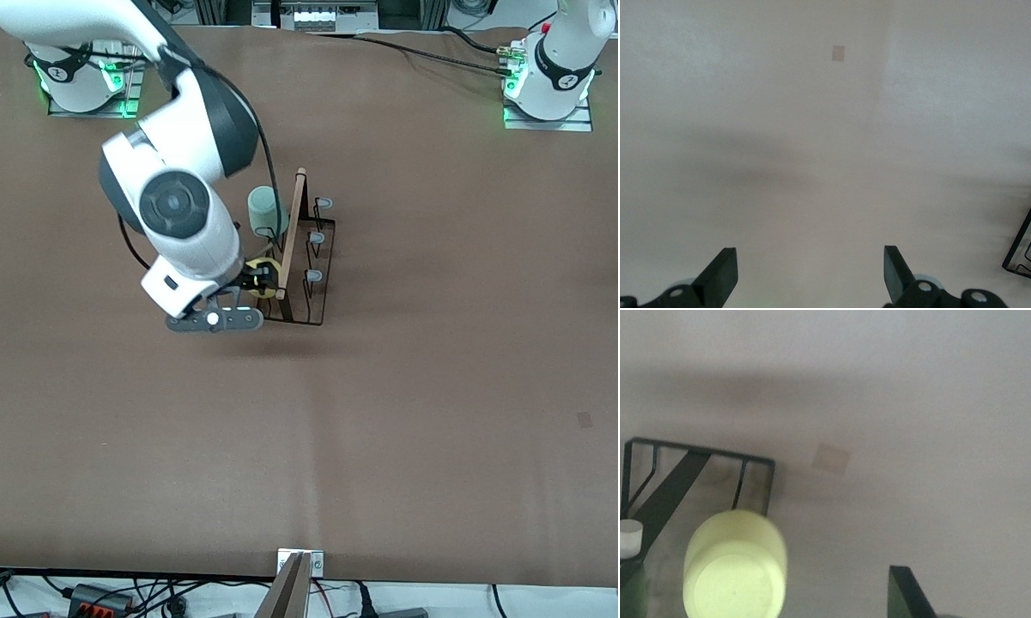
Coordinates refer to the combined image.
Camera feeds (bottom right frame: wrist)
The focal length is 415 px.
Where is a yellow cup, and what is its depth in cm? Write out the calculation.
Pixel: (734, 576)
Endpoints: (683, 576), (786, 576)
Apparent size = 786 - 683 = 103 px
Real size ≈ 5.8 cm
Depth = focal length × real size / apparent size = 415 × 5.8 / 103 = 23.4 cm
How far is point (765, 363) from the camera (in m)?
0.348
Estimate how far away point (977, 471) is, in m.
0.366
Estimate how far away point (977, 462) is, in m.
0.365
